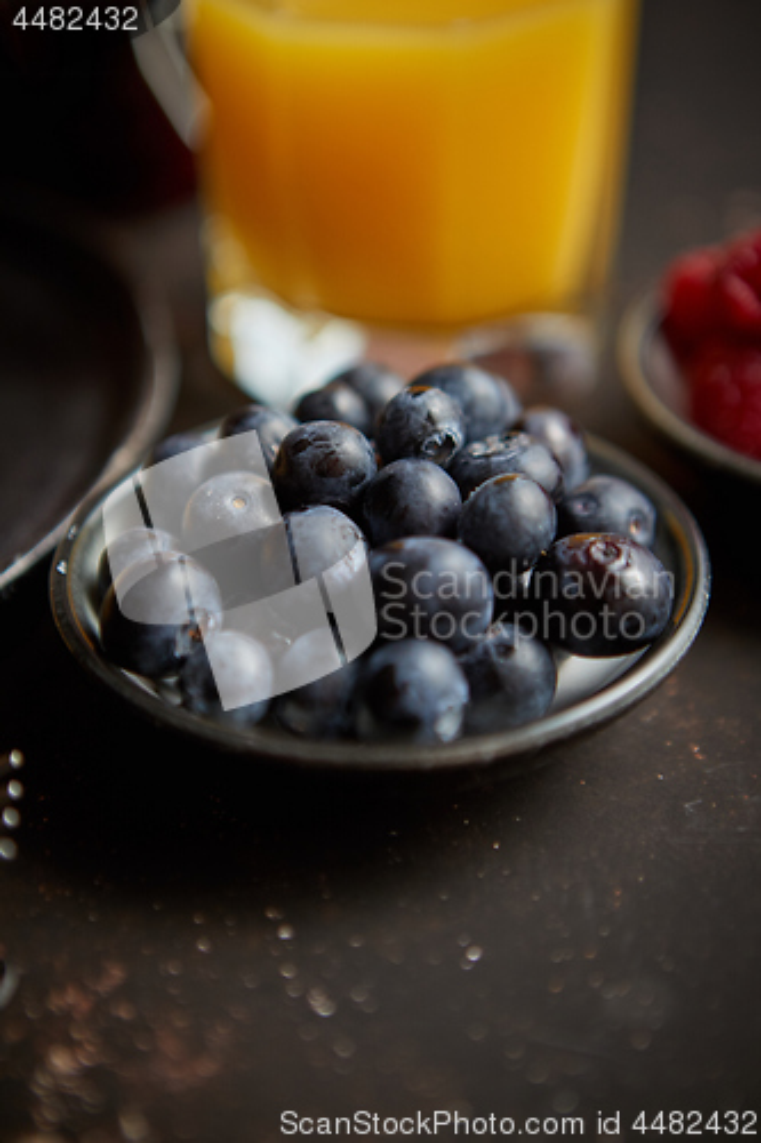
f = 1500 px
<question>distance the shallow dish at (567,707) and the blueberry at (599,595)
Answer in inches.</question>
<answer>0.7 in</answer>
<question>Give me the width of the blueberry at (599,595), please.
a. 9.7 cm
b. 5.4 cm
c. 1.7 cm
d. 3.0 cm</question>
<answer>c</answer>
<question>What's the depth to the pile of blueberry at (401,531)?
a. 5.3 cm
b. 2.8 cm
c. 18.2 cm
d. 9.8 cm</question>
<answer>c</answer>
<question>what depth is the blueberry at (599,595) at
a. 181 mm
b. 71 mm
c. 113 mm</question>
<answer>a</answer>
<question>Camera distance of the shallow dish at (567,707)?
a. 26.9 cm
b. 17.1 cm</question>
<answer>b</answer>
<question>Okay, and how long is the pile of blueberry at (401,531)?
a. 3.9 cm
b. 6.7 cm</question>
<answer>b</answer>
